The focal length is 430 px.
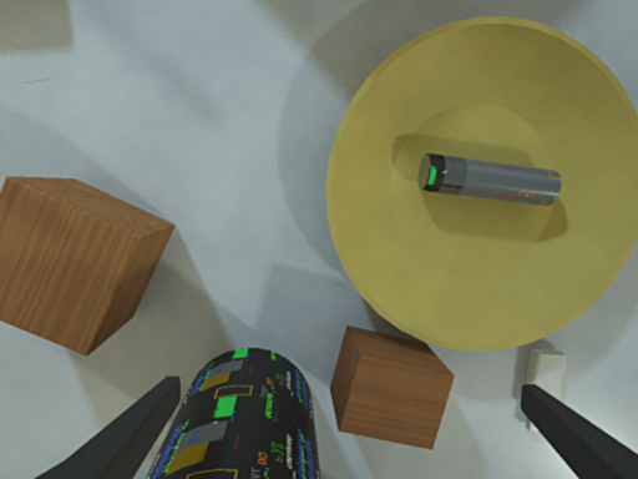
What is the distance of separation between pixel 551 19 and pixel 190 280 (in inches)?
8.91

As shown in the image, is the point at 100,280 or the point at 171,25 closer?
the point at 100,280

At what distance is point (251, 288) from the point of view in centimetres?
22.2

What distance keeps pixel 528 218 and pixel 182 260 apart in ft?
0.59

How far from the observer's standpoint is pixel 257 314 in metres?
0.22

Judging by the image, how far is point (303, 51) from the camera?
209mm

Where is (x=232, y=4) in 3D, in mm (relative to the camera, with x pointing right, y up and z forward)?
(-41, 112, 204)

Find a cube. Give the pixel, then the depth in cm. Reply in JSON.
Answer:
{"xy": [74, 260], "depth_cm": 16.2}

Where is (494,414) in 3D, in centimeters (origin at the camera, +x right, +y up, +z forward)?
(9.9, -9.9, 24.1)

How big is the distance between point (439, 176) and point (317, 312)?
3.65 inches

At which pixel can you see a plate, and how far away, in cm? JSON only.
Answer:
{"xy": [475, 243], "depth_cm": 22.4}

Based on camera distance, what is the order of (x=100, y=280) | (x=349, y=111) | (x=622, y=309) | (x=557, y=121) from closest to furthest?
1. (x=100, y=280)
2. (x=349, y=111)
3. (x=557, y=121)
4. (x=622, y=309)

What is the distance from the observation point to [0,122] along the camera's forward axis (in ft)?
0.67

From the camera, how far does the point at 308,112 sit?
0.699 ft

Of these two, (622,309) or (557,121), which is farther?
(622,309)

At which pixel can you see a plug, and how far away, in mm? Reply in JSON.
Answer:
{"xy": [546, 373], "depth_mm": 231}

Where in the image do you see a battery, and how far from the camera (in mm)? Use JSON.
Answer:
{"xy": [489, 180], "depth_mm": 201}

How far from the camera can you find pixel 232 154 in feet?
0.70

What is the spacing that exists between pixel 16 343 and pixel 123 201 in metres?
0.09

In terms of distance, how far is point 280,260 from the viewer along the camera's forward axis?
0.22m

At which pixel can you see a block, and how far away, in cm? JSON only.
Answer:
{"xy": [389, 388], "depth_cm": 19.0}

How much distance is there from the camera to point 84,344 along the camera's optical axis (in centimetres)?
16.7
